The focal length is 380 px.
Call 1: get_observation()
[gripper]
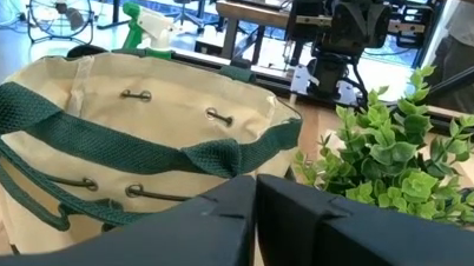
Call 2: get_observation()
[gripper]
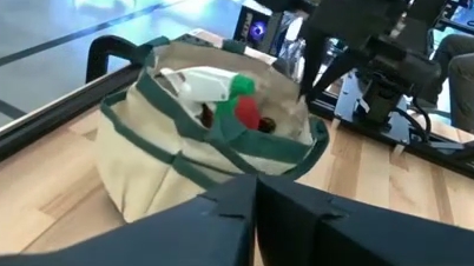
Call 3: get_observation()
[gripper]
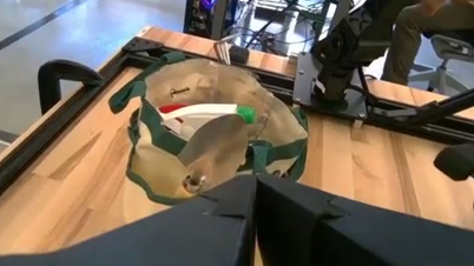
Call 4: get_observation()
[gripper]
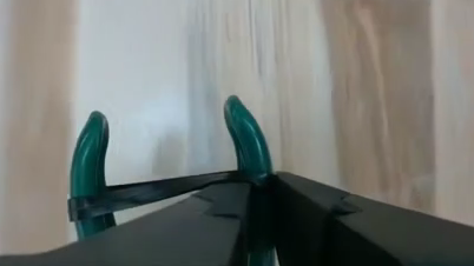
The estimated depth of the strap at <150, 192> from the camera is 101mm.
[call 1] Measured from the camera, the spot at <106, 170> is 189mm away.
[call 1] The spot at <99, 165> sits 189mm from the camera.
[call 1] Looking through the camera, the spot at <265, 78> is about 794mm away.
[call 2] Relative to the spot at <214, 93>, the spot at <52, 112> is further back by 122mm.
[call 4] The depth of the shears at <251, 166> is 104mm.
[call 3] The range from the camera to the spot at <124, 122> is 555mm.
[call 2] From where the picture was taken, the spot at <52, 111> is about 456mm away.
